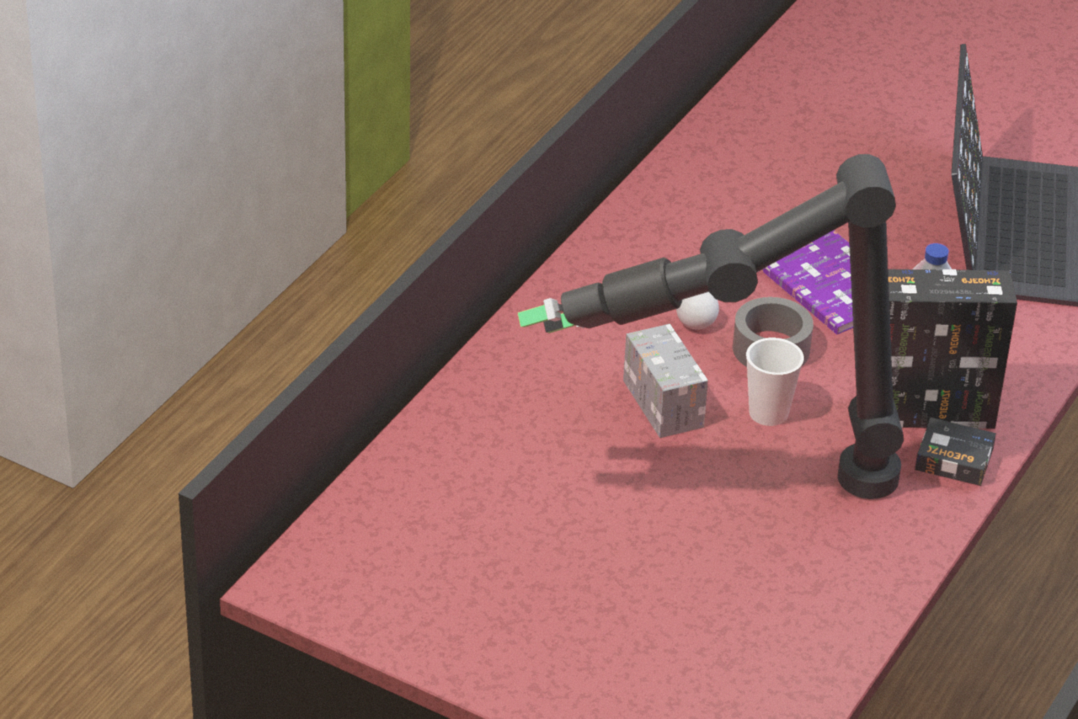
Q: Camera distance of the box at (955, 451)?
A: roughly 12.0 feet
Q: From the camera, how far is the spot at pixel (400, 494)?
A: roughly 11.8 feet
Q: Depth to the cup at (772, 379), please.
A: roughly 12.0 feet
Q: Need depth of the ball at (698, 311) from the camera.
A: roughly 12.6 feet
